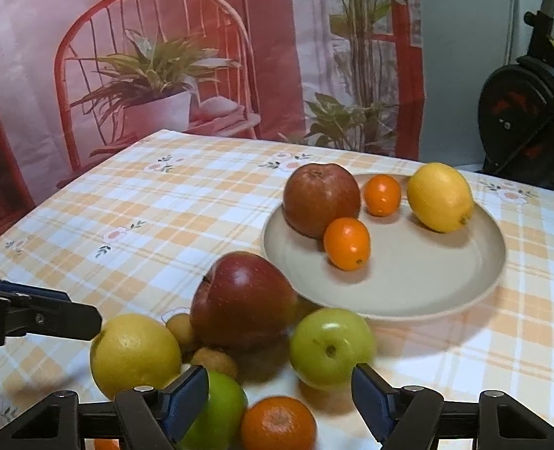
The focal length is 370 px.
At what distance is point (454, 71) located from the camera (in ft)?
4.15

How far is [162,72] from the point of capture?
26.73 inches

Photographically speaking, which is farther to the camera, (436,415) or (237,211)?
(237,211)

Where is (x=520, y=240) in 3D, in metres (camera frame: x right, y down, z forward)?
(0.227, 0.006, 0.288)

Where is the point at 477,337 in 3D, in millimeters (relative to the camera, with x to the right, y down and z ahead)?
(134, 71, 209)

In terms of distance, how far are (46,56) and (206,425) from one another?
2.353 ft

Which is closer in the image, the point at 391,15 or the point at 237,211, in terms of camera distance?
the point at 237,211

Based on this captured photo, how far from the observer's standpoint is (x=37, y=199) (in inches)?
26.11

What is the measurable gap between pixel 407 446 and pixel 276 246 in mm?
240

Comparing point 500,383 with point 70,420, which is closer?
point 70,420

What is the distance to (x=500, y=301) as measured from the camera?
0.23 metres

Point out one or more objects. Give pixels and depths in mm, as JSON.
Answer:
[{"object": "plate", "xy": [468, 285], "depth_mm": 243}, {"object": "plant-print curtain", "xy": [198, 39], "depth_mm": 677}]

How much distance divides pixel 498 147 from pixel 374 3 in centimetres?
78.5

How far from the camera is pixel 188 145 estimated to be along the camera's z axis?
587 mm

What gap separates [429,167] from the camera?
11.63 inches

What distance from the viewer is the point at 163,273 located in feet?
1.02

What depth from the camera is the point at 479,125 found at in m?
1.29

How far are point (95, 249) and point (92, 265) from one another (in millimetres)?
31
